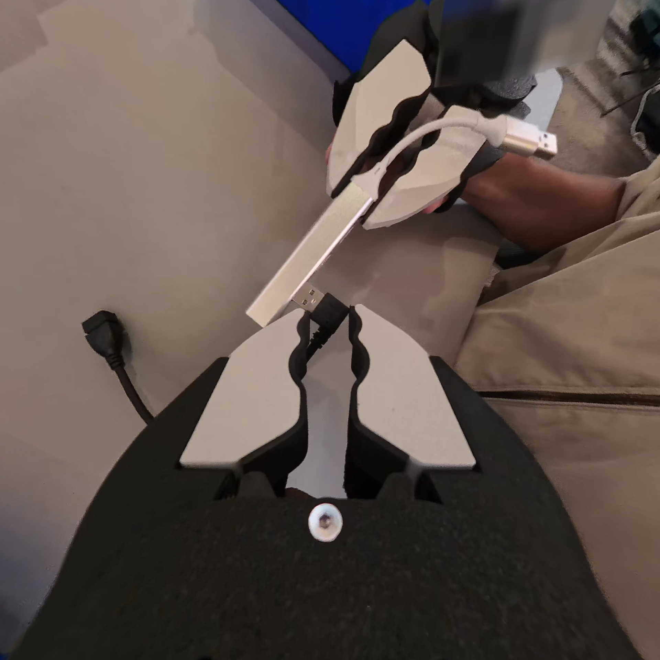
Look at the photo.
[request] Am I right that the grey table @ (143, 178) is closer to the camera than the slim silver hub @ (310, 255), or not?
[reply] no
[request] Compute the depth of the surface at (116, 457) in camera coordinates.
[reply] 7.4 inches
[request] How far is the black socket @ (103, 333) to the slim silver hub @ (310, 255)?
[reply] 6.1 inches
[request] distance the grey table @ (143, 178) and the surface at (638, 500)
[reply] 16.2 inches
